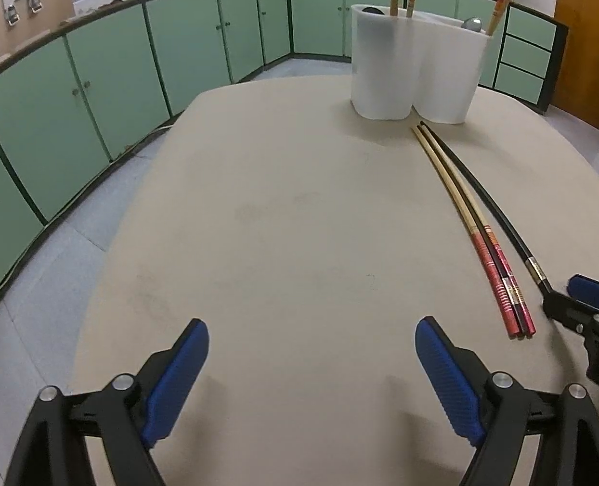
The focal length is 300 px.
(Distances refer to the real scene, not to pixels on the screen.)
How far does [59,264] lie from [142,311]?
107.8 centimetres

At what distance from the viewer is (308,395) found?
0.426 ft

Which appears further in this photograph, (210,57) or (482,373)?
(210,57)

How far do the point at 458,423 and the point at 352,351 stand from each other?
8.0cm

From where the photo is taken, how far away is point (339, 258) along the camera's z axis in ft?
0.595

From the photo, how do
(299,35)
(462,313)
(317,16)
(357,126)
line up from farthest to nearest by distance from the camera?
(299,35), (317,16), (357,126), (462,313)

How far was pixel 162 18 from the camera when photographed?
3.332 feet

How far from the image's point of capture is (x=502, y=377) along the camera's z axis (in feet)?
0.215

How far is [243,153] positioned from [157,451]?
0.247 meters

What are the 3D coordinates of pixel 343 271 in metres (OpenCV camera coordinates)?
(0.026, 0.017, 0.175)

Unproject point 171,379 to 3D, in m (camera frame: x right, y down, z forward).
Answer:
(-0.040, 0.043, 0.079)

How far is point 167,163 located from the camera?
26.8 centimetres

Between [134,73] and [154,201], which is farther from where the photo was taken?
[134,73]

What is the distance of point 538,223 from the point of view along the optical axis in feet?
0.618

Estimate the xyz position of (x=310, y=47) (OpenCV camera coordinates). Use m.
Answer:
(0.075, -1.613, 2.053)

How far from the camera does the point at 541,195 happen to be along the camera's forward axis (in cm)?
21.1

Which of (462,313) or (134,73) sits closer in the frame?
(462,313)

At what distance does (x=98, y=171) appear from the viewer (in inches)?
44.01

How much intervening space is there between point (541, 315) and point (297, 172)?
0.216m

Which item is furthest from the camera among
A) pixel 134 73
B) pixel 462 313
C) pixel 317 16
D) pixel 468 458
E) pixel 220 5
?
pixel 317 16

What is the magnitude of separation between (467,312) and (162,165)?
0.952ft

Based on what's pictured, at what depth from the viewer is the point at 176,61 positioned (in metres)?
1.235
